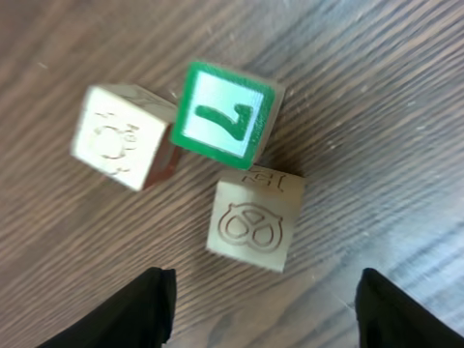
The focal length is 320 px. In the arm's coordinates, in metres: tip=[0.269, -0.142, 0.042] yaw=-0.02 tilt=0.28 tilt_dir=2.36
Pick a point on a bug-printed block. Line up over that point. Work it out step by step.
Bug-printed block: pixel (258, 196)
Going straight down, the gripper lands at: (263, 253)
Error right in the image ≈ -0.002 m
Error up in the image ≈ 0.022 m
Image right, in the arm's axes = (cos(yaw), sin(yaw)) = (cos(-0.02), sin(-0.02)) = (1.000, -0.020)
Image up, in the arm's axes = (-sin(yaw), cos(yaw)) = (0.020, 1.000)
Move = error right × image right + error up × image up = -0.002 × (1.000, -0.020) + 0.022 × (0.020, 1.000) = (-0.002, 0.022) m
New position = tip + move = (0.269, -0.142) + (-0.002, 0.022) = (0.267, -0.120) m
Distance to move = √((-0.002)² + 0.022²) = 0.022 m
Lined up before the move (within 0.02 m)? 0.022 ≥ 0.02, so no
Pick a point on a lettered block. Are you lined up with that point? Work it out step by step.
Lettered block: pixel (123, 145)
Going straight down, the gripper lands at: (263, 253)
Error right in the image ≈ -0.052 m
Error up in the image ≈ 0.038 m
Image right, in the arm's axes = (cos(yaw), sin(yaw)) = (cos(-0.02), sin(-0.02)) = (1.000, -0.020)
Image up, in the arm's axes = (-sin(yaw), cos(yaw)) = (0.020, 1.000)
Move = error right × image right + error up × image up = -0.052 × (1.000, -0.020) + 0.038 × (0.020, 1.000) = (-0.051, 0.039) m
New position = tip + move = (0.269, -0.142) + (-0.051, 0.039) = (0.218, -0.103) m
Distance to move = √((-0.051)² + 0.039²) = 0.064 m
Lined up (within 0.02 m)? 0.064 ≥ 0.02, so no
